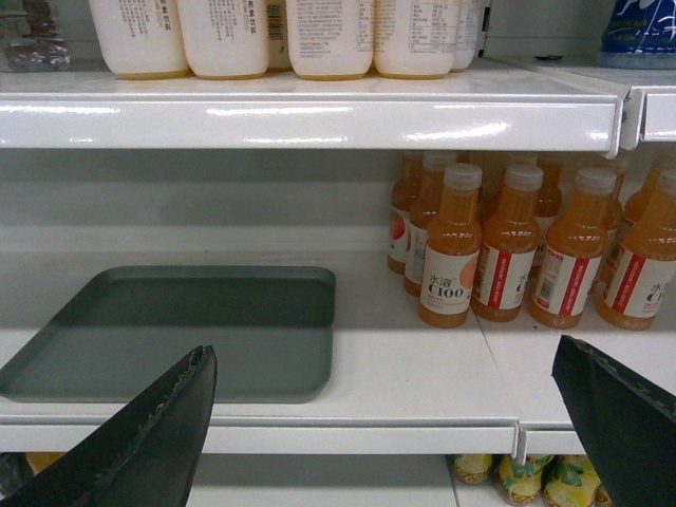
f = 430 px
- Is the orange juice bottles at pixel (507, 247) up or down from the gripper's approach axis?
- down
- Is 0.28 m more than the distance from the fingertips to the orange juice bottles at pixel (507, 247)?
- no
